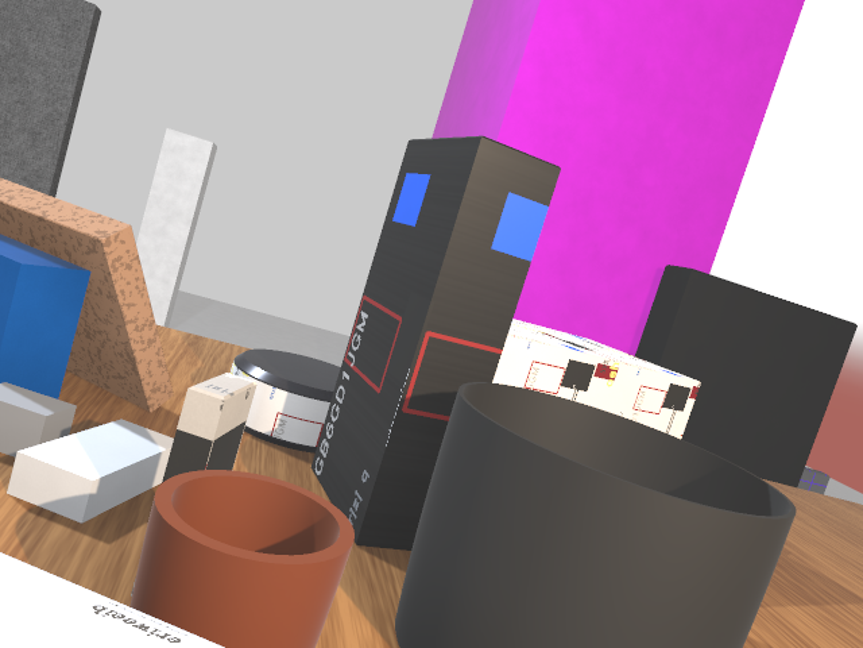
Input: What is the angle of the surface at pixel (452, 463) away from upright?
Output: 0°
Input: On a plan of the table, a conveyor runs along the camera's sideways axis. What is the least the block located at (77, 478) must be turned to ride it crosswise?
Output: 8°
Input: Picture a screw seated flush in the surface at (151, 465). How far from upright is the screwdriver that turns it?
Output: 89°
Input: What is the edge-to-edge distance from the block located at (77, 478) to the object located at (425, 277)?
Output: 68 mm
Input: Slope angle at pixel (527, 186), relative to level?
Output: 90°
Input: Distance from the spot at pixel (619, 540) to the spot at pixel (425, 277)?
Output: 137 mm
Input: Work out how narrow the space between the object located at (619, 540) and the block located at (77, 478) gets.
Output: 107 mm
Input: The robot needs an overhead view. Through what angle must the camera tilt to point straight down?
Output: 84°
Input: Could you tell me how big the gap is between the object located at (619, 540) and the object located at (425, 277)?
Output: 17 mm
